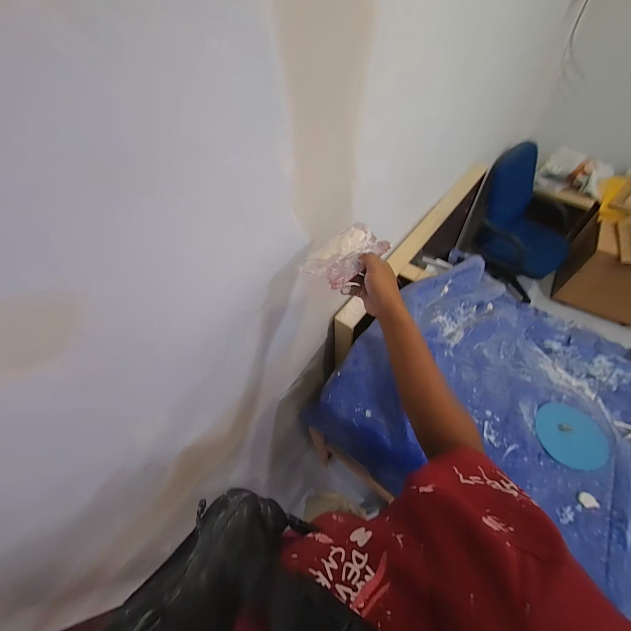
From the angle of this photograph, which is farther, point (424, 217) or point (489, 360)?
point (424, 217)

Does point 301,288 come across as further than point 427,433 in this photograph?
Yes

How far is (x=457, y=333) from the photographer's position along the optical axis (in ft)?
2.704

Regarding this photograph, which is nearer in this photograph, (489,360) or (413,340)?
(413,340)

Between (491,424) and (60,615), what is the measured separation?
1.028 meters

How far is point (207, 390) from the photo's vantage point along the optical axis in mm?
653

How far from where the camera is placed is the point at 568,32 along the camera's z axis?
1574 mm

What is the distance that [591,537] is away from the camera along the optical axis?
23.33 inches

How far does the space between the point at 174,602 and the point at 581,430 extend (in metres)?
0.893

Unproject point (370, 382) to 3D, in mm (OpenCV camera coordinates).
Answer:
(152, 185, 787)

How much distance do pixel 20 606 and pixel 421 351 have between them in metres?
0.803

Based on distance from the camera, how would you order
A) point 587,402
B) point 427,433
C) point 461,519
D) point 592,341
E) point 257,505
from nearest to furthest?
point 461,519
point 257,505
point 427,433
point 587,402
point 592,341

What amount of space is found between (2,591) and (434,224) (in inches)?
60.23

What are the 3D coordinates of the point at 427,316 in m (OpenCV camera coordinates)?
(0.329, 0.004, 0.828)

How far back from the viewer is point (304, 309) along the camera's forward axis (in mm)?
811

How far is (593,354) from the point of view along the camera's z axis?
831 millimetres

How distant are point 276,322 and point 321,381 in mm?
550

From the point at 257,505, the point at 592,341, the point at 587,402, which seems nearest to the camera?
the point at 257,505

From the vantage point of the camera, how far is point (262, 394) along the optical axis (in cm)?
83.0

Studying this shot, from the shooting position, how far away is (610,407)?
31.94 inches

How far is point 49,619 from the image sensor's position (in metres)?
0.560

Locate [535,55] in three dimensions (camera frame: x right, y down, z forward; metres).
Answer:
(1.280, -1.512, 1.647)

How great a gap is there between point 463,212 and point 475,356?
119.2 centimetres
